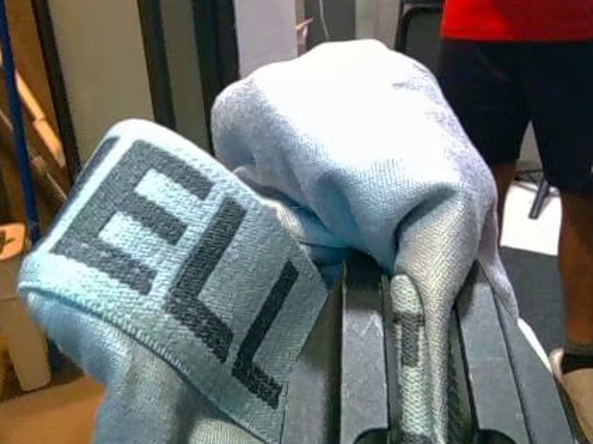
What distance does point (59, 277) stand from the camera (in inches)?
3.47

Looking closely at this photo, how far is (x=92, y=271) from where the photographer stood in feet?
0.290

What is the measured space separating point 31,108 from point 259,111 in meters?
1.263

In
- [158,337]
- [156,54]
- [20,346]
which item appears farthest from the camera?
[20,346]

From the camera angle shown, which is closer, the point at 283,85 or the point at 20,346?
the point at 283,85

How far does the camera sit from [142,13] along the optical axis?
81.9cm

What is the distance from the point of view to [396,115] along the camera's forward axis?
9.5 cm

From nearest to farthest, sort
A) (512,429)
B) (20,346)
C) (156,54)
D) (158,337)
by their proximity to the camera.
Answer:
(512,429) < (158,337) < (156,54) < (20,346)

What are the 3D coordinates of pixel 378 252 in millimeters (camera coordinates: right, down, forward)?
(13, 5, 88)

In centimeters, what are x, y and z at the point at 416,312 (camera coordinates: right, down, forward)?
(1.6, 1.2, 7.7)

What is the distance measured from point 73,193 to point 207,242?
0.026 meters

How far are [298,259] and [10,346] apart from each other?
1299 millimetres

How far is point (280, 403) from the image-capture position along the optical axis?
94 millimetres

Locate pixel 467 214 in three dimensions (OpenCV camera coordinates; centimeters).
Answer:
(2.5, -0.1, 8.2)

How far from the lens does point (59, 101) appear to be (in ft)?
3.387

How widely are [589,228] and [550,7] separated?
397 mm

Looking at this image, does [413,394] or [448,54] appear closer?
[413,394]

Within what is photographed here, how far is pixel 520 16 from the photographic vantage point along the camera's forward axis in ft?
2.626

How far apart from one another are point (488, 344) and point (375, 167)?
30 mm

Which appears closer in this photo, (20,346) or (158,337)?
(158,337)

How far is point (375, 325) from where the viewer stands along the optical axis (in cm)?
7.9

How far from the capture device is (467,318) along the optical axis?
0.261 ft

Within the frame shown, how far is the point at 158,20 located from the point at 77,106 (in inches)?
11.10
